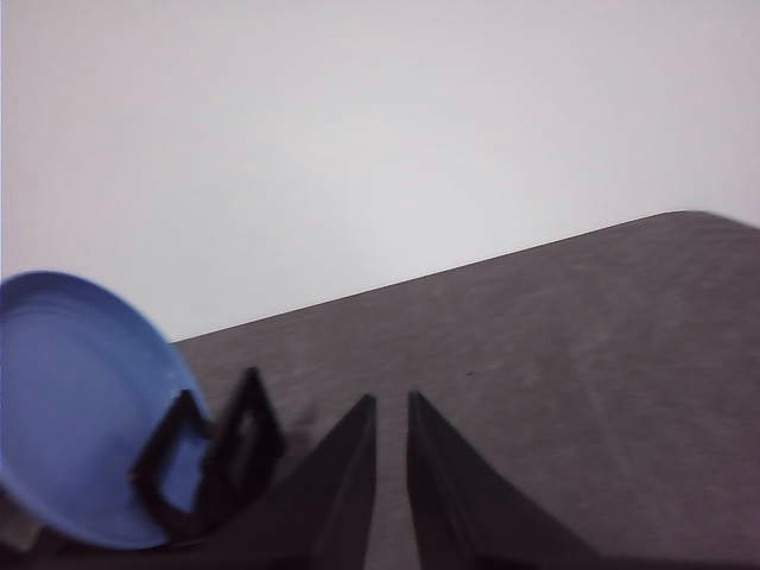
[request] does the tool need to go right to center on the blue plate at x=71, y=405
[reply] No.
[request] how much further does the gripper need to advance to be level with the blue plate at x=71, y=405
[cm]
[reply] 20.3 cm.
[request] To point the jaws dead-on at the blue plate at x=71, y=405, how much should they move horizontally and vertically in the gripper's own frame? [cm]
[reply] 21.4 cm left / 13.5 cm down.
